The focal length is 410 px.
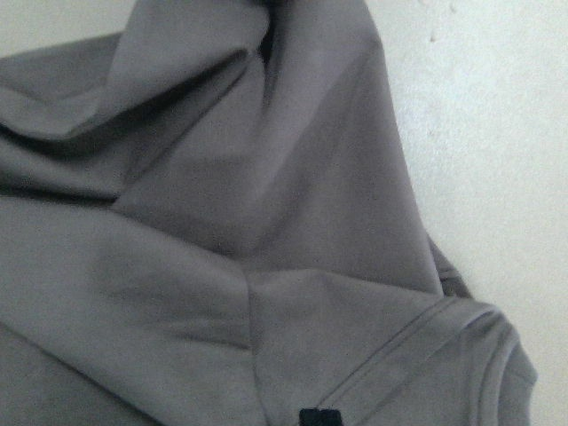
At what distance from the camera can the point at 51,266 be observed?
0.194 metres

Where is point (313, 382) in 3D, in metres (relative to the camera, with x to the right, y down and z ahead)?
(0.013, 0.077, 0.184)

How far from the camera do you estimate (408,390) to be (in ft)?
0.605

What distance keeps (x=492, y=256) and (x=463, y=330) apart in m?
0.049

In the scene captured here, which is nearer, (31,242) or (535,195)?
(31,242)

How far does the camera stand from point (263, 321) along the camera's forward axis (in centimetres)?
19.5

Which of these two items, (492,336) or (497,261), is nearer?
(492,336)

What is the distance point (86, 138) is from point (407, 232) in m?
0.167

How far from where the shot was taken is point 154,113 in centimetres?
21.1

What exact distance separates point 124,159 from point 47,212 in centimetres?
4.6

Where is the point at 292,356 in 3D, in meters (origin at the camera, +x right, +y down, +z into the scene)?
(0.003, 0.067, 0.189)

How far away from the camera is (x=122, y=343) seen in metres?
0.189

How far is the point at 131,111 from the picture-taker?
0.208 metres

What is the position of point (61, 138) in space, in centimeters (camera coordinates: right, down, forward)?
(-10.9, -3.6, 19.9)

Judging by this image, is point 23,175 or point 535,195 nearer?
point 23,175

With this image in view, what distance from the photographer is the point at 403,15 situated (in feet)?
0.786

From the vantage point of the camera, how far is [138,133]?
0.210 metres

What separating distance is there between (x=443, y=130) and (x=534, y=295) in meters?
0.101

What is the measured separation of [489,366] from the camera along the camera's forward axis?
0.615 feet

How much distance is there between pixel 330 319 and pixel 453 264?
0.245 feet

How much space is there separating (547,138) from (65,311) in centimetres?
26.7
